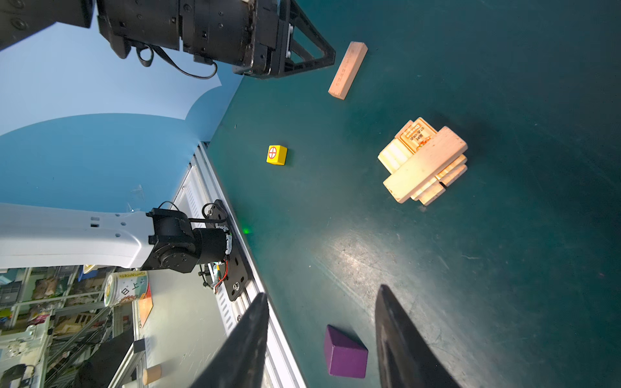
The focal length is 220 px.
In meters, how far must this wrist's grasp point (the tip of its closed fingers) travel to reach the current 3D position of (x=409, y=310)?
0.186

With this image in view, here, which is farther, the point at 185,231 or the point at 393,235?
the point at 185,231

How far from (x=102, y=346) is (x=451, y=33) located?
1.752 metres

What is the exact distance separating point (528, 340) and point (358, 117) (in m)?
0.265

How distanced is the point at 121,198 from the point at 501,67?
832 millimetres

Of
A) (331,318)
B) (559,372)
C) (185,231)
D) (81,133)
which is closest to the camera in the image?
(559,372)

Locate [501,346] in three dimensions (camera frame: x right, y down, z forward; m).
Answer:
(0.157, 0.132, 0.182)

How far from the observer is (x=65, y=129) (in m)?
0.458

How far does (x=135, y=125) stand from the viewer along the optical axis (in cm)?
51.7

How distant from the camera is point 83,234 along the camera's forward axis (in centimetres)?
26.0

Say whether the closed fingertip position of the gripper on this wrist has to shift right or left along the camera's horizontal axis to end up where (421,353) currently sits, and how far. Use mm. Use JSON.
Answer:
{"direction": "right", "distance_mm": 32}

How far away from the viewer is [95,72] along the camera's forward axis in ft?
1.401

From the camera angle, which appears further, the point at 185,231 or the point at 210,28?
the point at 185,231

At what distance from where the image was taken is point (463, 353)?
195 millimetres

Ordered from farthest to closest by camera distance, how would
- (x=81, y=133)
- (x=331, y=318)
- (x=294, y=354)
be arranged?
(x=81, y=133)
(x=294, y=354)
(x=331, y=318)

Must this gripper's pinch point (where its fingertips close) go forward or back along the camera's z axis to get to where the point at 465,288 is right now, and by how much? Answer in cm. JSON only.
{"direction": "forward", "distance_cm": 10.8}

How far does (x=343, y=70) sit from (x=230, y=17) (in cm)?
17.8

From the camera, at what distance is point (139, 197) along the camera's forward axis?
2.063 feet

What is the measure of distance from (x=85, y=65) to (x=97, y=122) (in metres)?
0.114

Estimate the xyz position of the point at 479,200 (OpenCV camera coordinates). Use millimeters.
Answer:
(158, 20, 207)

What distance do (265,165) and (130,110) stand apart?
35.4 centimetres

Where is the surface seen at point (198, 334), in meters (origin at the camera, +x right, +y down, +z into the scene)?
(-0.242, 0.312, 0.462)

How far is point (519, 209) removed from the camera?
189 mm

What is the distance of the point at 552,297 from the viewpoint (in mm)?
169

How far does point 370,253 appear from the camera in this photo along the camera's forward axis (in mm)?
264

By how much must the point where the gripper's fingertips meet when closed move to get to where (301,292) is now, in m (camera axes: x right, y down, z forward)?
(-0.014, 0.106, 0.224)

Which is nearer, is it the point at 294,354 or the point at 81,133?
the point at 294,354
